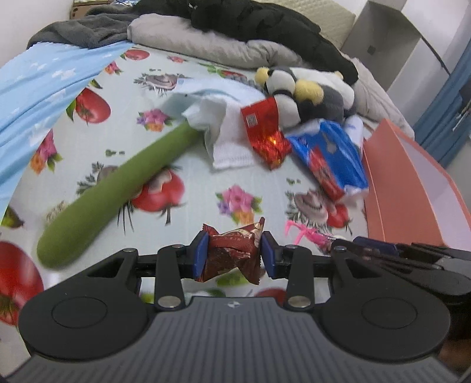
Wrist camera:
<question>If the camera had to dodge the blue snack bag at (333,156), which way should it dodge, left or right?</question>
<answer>left</answer>
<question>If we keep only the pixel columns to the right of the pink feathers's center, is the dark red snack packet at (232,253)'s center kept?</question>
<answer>no</answer>
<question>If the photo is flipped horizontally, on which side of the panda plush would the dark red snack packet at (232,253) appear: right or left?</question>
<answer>right</answer>
